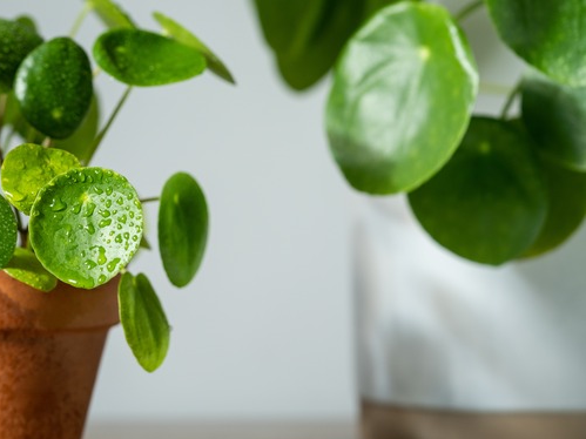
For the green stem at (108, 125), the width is 0.3 centimeters.
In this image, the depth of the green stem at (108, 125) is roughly 75.1 centimeters.
